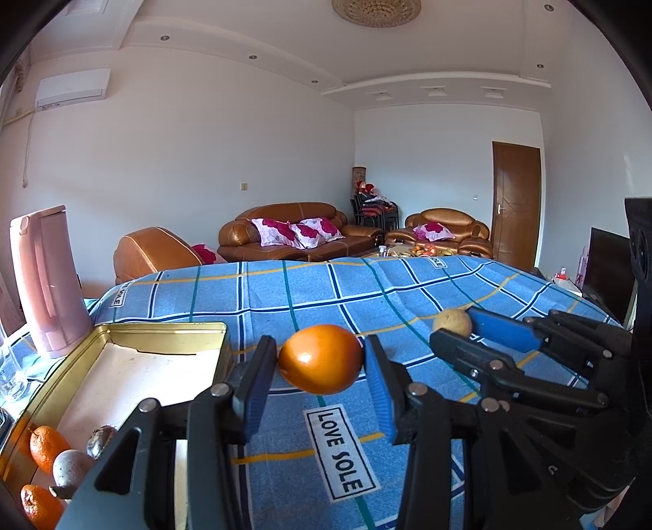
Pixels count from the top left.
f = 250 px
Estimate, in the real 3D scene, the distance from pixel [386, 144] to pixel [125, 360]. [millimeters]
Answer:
It comes to 4729 mm.
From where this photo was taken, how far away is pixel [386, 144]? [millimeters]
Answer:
Depth: 3940 mm.
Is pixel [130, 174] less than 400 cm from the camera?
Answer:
Yes
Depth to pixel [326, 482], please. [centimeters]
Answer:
Looks like 13.4 cm.
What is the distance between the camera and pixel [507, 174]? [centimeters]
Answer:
It's 290.5 cm away.
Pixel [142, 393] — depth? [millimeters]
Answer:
Somewhere near 195 mm.
